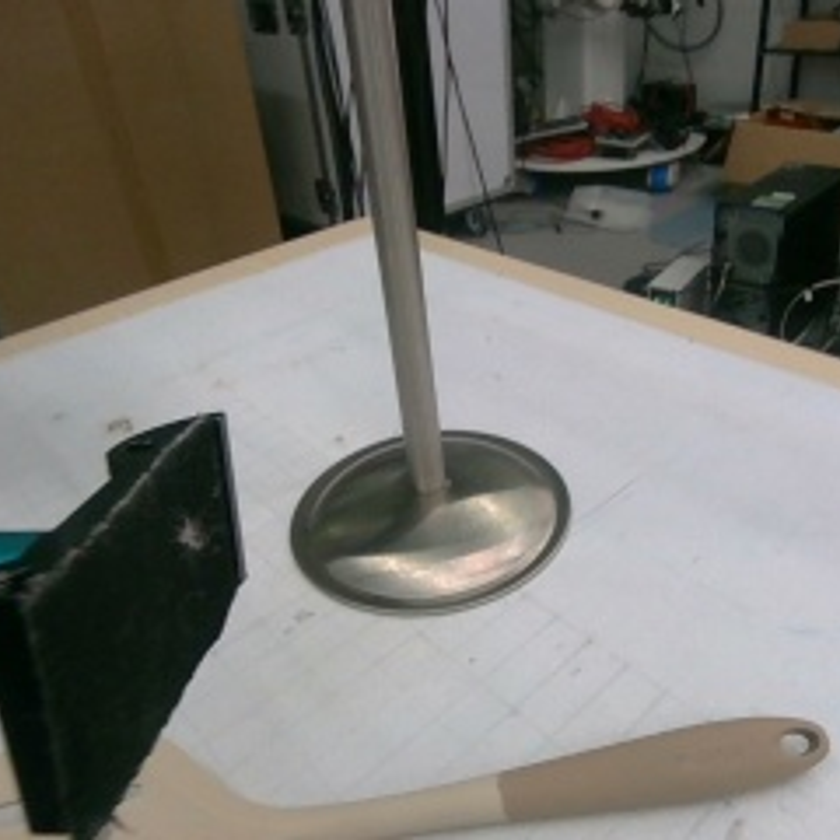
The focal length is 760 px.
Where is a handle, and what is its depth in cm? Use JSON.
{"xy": [715, 761], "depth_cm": 26.5}
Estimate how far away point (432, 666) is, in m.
0.323
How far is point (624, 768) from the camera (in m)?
0.265
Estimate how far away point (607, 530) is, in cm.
38.9
